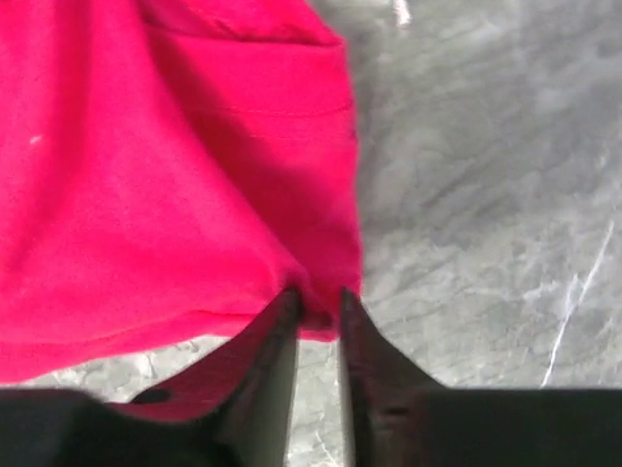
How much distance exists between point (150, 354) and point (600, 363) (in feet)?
0.569

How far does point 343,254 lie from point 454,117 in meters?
0.054

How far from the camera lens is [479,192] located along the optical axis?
6.55 inches

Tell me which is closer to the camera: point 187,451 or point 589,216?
point 187,451

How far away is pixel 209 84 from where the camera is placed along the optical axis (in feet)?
0.477

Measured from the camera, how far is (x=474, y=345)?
192mm

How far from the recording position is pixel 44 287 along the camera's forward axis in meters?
0.157

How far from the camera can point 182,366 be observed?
0.197 meters

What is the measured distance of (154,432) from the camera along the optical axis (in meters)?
0.043

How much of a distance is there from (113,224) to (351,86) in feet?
0.266

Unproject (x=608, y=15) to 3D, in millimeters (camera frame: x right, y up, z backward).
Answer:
(85, 62, -143)

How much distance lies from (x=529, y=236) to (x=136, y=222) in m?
0.127

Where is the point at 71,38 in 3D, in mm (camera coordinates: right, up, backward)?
(-62, 51, -137)

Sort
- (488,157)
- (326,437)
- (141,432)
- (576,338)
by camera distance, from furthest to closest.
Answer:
(326,437)
(576,338)
(488,157)
(141,432)

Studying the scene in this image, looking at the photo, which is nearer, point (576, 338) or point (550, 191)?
point (550, 191)

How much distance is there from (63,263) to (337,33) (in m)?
0.105

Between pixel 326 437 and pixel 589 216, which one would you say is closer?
pixel 589 216

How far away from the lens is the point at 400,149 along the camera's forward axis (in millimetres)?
161

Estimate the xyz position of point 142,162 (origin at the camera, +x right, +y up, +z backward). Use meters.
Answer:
(-0.047, 0.020, -0.148)

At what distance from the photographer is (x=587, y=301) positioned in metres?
0.184

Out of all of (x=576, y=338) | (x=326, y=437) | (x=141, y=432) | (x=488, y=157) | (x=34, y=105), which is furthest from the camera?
(x=326, y=437)

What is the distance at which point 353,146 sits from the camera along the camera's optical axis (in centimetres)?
15.4

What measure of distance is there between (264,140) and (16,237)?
0.077 meters
